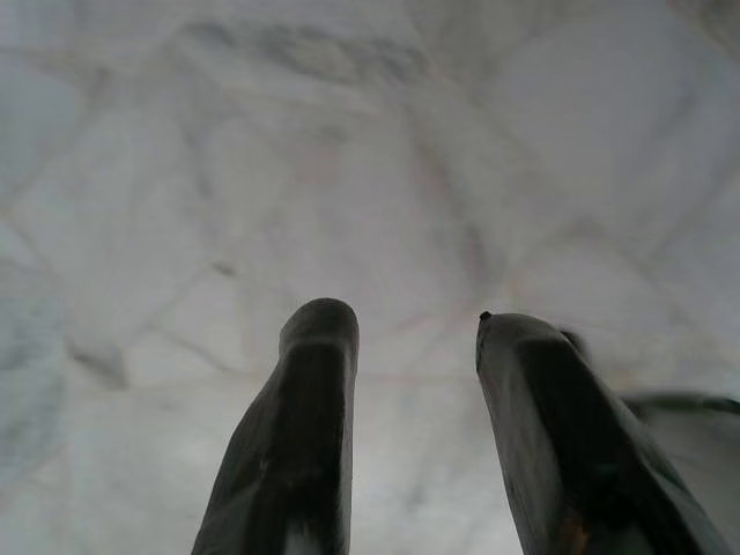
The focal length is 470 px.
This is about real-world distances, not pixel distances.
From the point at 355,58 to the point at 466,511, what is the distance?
716 millimetres

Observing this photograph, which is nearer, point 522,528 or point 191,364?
point 522,528

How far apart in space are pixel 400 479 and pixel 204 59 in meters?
0.779

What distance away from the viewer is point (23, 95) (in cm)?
86.2

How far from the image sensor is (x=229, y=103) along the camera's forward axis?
805 mm

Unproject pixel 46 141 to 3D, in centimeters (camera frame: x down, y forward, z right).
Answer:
(-25.8, 85.8, -60.8)

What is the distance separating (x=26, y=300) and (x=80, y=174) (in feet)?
0.824

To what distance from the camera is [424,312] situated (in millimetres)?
711

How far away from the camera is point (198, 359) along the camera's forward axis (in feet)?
2.548

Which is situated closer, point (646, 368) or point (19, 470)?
point (646, 368)

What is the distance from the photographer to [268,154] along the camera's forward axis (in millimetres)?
790

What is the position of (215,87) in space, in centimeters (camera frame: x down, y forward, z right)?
(-33.8, 80.9, -27.6)

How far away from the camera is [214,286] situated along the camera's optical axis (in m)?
0.780

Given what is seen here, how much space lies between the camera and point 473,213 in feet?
2.305

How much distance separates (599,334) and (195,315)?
2.077ft

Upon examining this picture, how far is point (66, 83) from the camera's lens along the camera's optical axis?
854 mm

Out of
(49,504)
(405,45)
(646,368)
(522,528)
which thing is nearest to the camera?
(522,528)

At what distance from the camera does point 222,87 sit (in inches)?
31.77

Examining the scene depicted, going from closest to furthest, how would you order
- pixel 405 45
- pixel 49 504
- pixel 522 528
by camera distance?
pixel 522 528 < pixel 405 45 < pixel 49 504

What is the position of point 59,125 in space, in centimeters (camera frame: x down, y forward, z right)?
(-28.8, 85.6, -58.3)

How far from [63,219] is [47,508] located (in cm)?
52.0

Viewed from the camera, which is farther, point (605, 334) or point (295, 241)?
point (295, 241)

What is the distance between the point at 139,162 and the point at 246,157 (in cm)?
20.9
